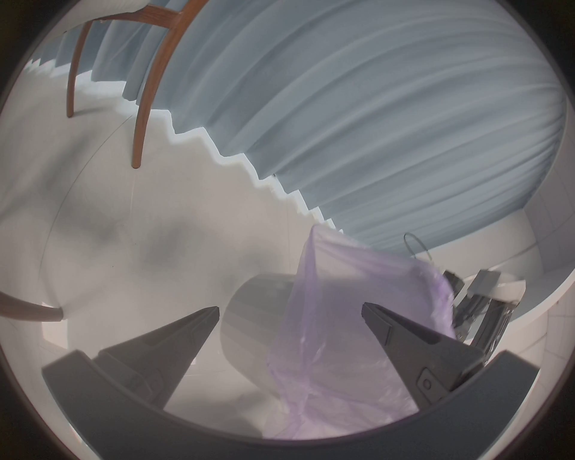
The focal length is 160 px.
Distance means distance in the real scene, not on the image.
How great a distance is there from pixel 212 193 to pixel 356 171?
65.1 cm

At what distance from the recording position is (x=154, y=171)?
0.355 m

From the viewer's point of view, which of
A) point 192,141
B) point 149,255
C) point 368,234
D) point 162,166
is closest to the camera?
point 149,255

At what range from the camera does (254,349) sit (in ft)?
1.318

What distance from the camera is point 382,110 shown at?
42.8 centimetres

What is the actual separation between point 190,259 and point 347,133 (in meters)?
0.700

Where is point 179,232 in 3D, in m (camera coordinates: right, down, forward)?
(-0.298, 0.006, 0.377)

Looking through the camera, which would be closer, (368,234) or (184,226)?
(184,226)

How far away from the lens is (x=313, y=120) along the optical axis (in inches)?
18.59

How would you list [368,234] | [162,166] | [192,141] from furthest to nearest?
[368,234], [192,141], [162,166]

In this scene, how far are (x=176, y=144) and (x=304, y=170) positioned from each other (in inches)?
20.94

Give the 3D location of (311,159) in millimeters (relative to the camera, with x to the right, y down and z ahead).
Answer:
(105, -311, 646)

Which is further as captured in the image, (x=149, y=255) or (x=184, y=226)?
(x=184, y=226)

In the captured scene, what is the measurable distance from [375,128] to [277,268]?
688 millimetres

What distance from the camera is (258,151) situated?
61.0cm

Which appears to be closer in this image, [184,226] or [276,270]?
[184,226]

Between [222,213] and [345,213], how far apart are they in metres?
0.818

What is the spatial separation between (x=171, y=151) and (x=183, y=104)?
6.25 inches

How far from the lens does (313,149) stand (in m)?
0.616

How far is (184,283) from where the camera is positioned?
34.5cm

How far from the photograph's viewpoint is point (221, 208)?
510 millimetres

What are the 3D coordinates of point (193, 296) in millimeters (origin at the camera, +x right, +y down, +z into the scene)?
(-245, 173, 349)

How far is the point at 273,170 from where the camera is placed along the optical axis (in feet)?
2.114
